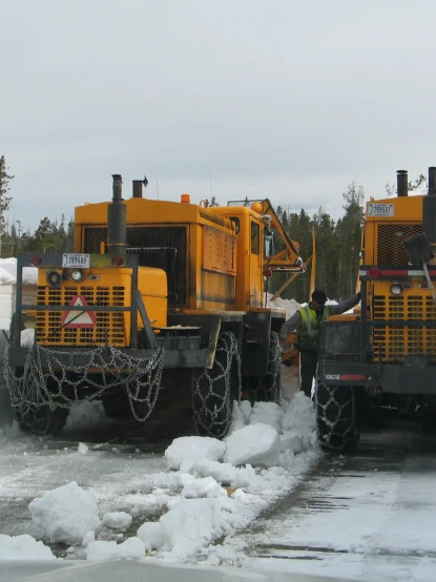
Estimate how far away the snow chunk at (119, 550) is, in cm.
546.9
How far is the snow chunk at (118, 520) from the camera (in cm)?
636.3
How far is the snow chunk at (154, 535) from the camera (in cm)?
577.7
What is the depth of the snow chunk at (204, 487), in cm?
746.5
